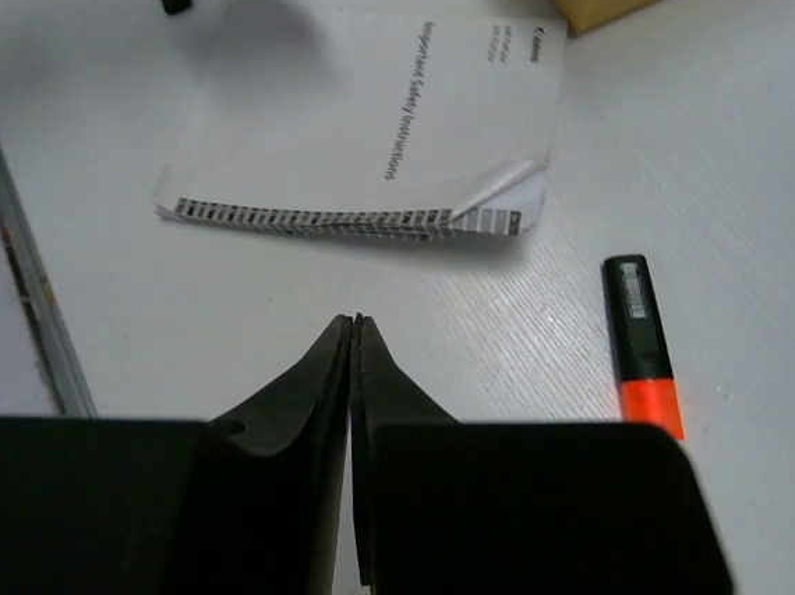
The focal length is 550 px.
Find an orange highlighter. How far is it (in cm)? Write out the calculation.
Position in the image: (647, 392)
Endpoints: (613, 354), (665, 345)
Size in pixels = √((665 − 613)² + (354 − 345)²) = 53 px
Actual size ≈ 2.7 cm
Distance = focal length × actual size / size in pixels = 550 × 2.7 / 53 = 28.0 cm
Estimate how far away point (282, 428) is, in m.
0.076
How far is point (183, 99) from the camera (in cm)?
41.0
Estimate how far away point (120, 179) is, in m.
0.399
